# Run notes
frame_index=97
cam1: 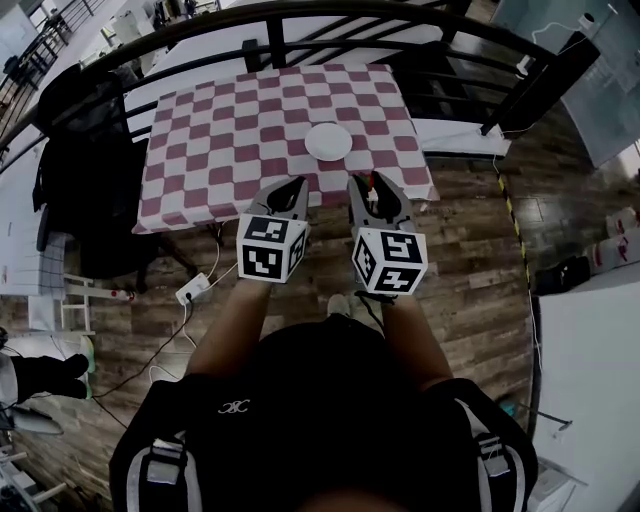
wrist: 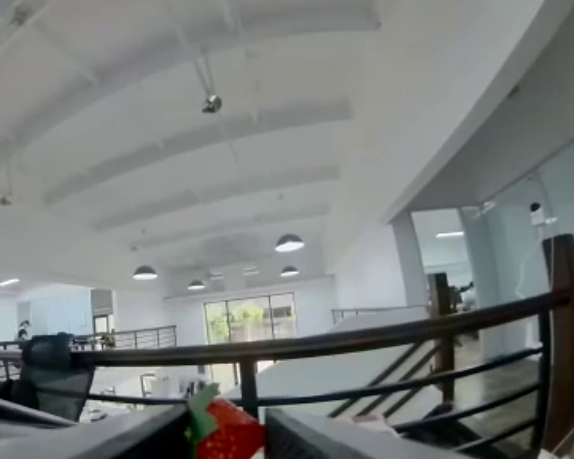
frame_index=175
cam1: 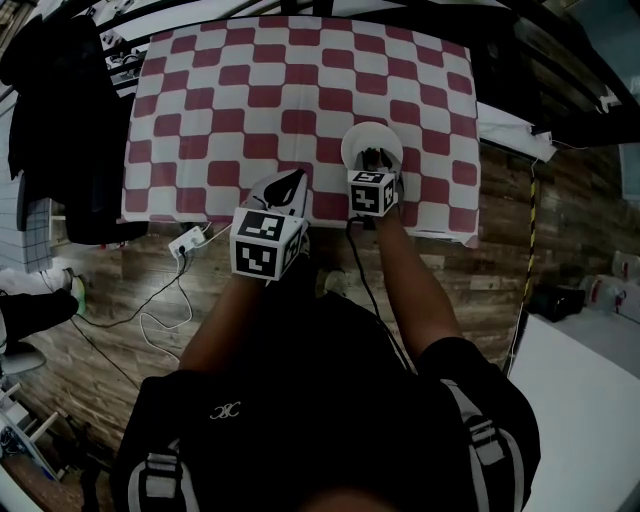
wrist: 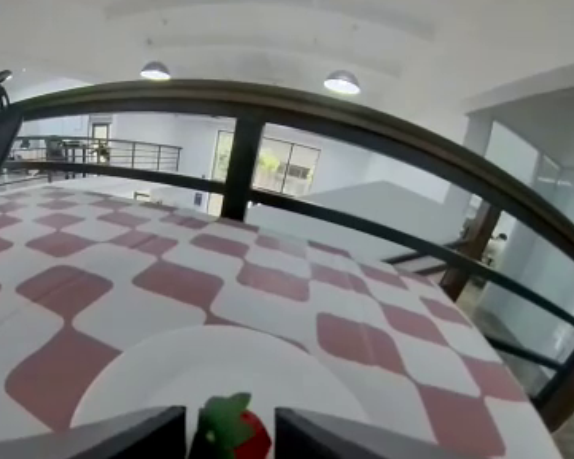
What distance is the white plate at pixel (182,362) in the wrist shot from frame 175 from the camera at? 0.4 ft.
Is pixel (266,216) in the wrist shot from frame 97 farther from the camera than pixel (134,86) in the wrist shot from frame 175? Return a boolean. True
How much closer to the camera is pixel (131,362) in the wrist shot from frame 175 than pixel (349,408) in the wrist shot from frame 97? 5.5 ft.
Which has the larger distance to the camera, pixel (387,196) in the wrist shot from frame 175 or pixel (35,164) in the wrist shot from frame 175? Pixel (387,196) in the wrist shot from frame 175.
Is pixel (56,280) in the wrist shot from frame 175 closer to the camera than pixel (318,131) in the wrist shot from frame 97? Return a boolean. True
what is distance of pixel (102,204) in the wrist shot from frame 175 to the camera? 1.3 ft.
